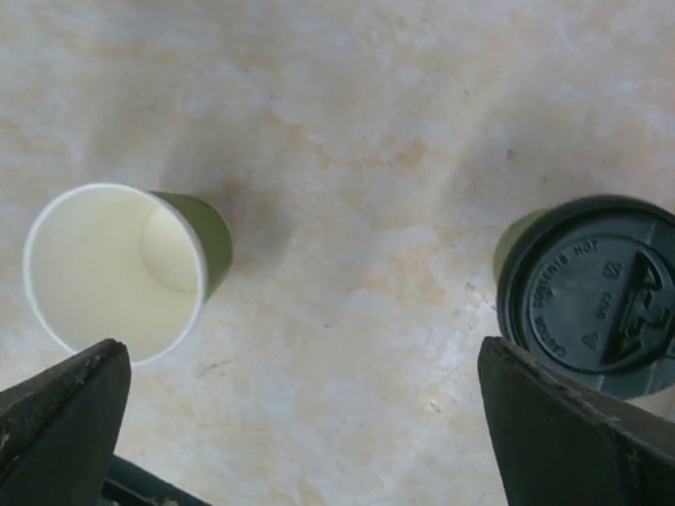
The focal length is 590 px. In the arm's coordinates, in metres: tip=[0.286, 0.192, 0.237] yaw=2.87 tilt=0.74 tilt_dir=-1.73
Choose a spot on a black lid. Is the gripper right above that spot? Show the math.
Black lid: pixel (608, 280)
Going straight down, the gripper lands at: (345, 253)
Error right in the image ≈ 0.114 m
Error up in the image ≈ 0.003 m
Image right, in the arm's axes = (cos(yaw), sin(yaw)) = (cos(2.87), sin(2.87)) = (-0.963, 0.268)
Image up, in the arm's axes = (-sin(yaw), cos(yaw)) = (-0.268, -0.963)
Move = error right × image right + error up × image up = 0.114 × (-0.963, 0.268) + 0.003 × (-0.268, -0.963) = (-0.111, 0.028) m
New position = tip + move = (0.286, 0.192) + (-0.111, 0.028) = (0.175, 0.220) m
Distance to move = √((-0.111)² + 0.028²) = 0.114 m
Lined up (within 0.02 m)? 0.114 ≥ 0.02, so no
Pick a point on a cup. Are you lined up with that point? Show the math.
Cup: pixel (128, 253)
Going straight down, the gripper lands at: (345, 253)
Error right in the image ≈ -0.140 m
Error up in the image ≈ -0.001 m
Image right, in the arm's axes = (cos(yaw), sin(yaw)) = (cos(2.87), sin(2.87)) = (-0.963, 0.268)
Image up, in the arm's axes = (-sin(yaw), cos(yaw)) = (-0.268, -0.963)
Move = error right × image right + error up × image up = -0.140 × (-0.963, 0.268) + (-0.001) × (-0.268, -0.963) = (0.135, -0.037) m
New position = tip + move = (0.286, 0.192) + (0.135, -0.037) = (0.421, 0.155) m
Distance to move = √(0.135² + (-0.037)²) = 0.140 m
Lined up (within 0.02 m)? 0.140 ≥ 0.02, so no
